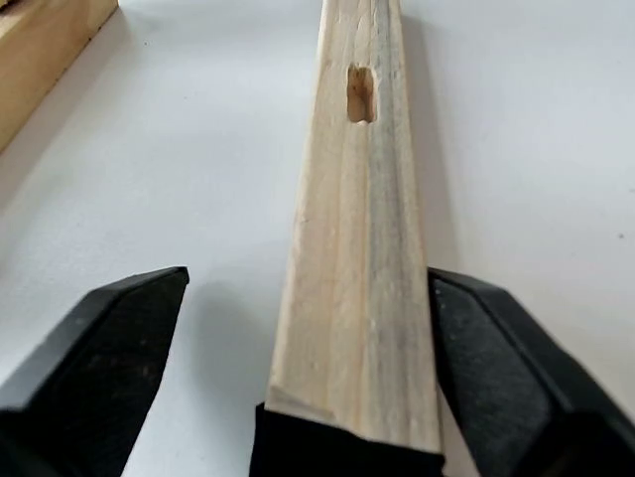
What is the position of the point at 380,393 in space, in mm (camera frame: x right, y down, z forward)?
(15, 30, 66)

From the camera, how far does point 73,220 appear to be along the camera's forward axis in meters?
0.116

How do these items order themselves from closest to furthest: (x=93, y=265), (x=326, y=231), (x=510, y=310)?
(x=510, y=310) < (x=326, y=231) < (x=93, y=265)

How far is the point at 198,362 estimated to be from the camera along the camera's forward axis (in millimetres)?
90

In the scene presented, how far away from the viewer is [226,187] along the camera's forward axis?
0.121 m

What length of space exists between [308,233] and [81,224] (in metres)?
0.092

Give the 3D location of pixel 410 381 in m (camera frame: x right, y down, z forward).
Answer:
(0.022, 0.027, 0.065)

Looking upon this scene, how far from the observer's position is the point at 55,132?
0.139 m

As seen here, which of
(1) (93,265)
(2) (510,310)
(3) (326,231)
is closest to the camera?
(2) (510,310)

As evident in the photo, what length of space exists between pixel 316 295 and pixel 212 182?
74mm

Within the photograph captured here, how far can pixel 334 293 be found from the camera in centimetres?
7.5

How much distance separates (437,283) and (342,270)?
0.024m

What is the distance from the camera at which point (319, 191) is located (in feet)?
0.293

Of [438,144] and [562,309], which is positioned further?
[438,144]

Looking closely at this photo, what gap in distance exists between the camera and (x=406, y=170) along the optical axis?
9.0 cm

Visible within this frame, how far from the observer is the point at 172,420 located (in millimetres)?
83

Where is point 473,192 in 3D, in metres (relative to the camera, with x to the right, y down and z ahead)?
(0.063, -0.024, 0.116)

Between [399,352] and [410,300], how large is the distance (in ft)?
0.042

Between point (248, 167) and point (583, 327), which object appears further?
point (248, 167)

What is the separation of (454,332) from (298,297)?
3.8 centimetres

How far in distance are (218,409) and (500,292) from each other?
0.078m

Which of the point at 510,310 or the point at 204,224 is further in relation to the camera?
the point at 204,224

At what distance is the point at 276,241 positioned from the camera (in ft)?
0.358
